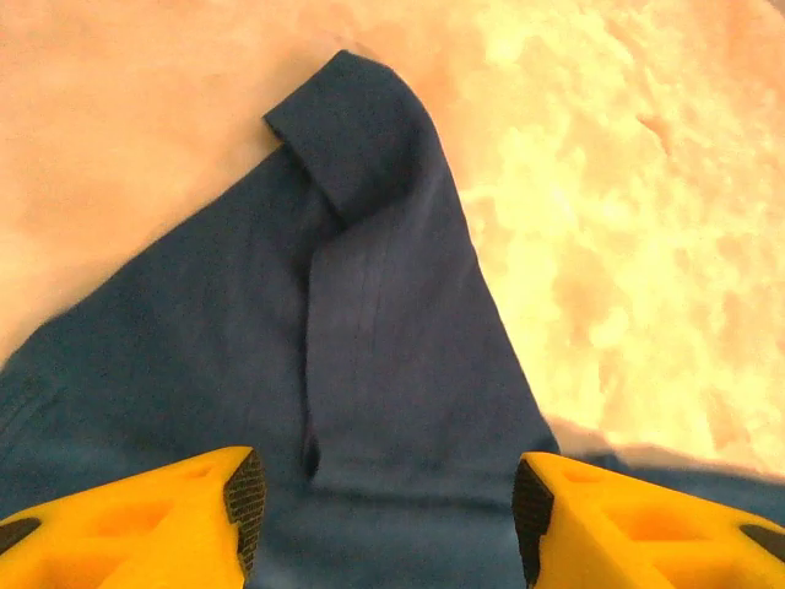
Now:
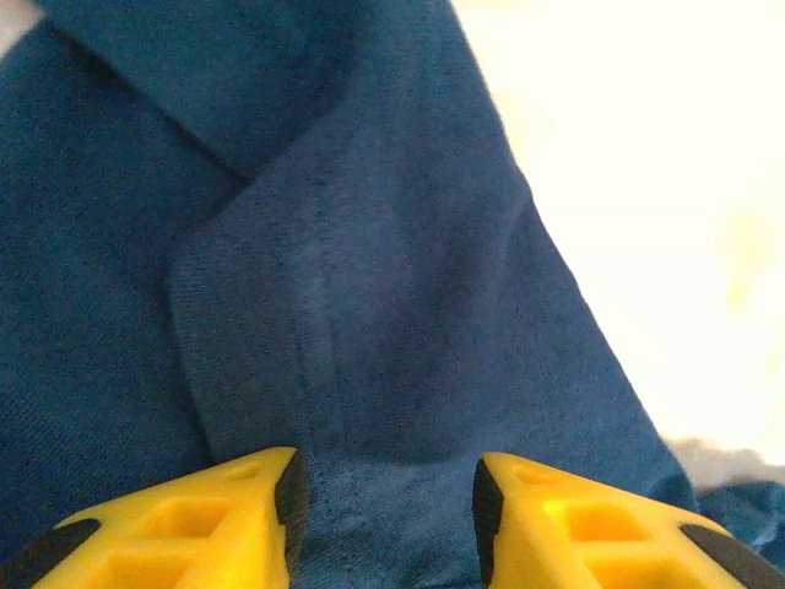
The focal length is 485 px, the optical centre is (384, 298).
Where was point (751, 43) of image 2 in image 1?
[574, 195]
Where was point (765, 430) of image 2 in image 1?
[605, 420]
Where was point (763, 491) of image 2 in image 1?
[605, 460]
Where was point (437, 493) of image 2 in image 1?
[403, 427]
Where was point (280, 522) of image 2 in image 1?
on the gripper
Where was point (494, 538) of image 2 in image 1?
on the gripper
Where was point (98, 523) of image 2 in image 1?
on the gripper
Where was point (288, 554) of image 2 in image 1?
on the gripper
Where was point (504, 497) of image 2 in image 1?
on the gripper
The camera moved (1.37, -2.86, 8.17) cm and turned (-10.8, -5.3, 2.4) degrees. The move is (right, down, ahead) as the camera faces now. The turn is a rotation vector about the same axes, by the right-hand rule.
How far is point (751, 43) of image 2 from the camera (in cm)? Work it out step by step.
Match in image 1: (574, 195)
Lens distortion: small
With the camera's turn undone = (574, 195) rotated by (10.8, 5.3, -2.4) degrees = (635, 77)
Parallax in x = 635 - 751 = -116 px
Pixels from centre = 635 - 384 = 251 px
Depth = (focal length · move right - pixels from centre · move ahead) / parallax = (485 · 1.37 - 251 · 8.17) / (-116) = (664.45 - 2050.67) / (-116) = -1386.22 / (-116) = 12.0 cm
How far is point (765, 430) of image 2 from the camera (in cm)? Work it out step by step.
Match in image 1: (605, 420)
Lens distortion: small
With the camera's turn undone = (605, 420) rotated by (10.8, 5.3, -2.4) degrees = (658, 319)
Parallax in y = 319 - 430 = -111 px
Pixels from centre = 319 - 298 = 21 px
Depth = (focal length · move down - pixels from centre · move ahead) / parallax = (485 · (-2.86) - 21 · 8.17) / (-111) = (-1387.1 - 171.57) / (-111) = -1558.67 / (-111) = 14.0 cm
